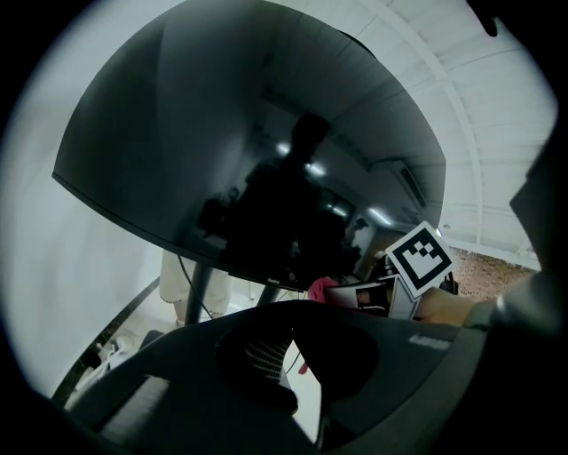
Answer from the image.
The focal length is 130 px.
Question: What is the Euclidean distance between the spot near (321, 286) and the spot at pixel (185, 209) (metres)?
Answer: 0.23 metres

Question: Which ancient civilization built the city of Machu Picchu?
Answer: The Inca civilization built Machu Picchu in the 15th century.

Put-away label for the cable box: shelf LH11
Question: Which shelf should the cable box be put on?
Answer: The cable box should go on shelf LH11.

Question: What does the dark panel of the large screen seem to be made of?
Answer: It seems to be made of glossy glass or plastic.

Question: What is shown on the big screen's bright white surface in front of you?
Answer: The screen's surface is dark, not bright white.

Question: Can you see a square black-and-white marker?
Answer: Yes, there is a square black-and-white marker on the right side of the view.

